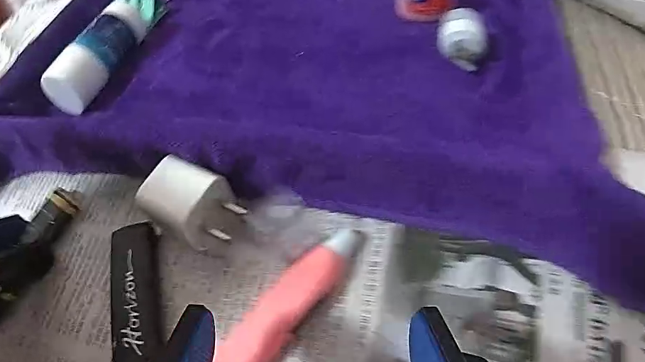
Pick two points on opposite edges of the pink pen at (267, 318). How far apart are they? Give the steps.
True span ≈ 1.8 cm
Edges: (252, 307), (292, 338)
Apparent span = √((292 - 252)² + (338 - 307)²) = 51 px
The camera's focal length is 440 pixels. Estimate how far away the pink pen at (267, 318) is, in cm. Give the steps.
Depth = focal length × true span / apparent span = 440 × 1.8 / 51 = 15.5 cm
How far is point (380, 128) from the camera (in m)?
0.193
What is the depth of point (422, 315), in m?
0.106
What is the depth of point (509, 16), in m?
0.224
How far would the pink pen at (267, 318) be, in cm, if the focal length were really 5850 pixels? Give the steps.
Depth = focal length × true span / apparent span = 5850 × 1.8 / 51 = 206.5 cm
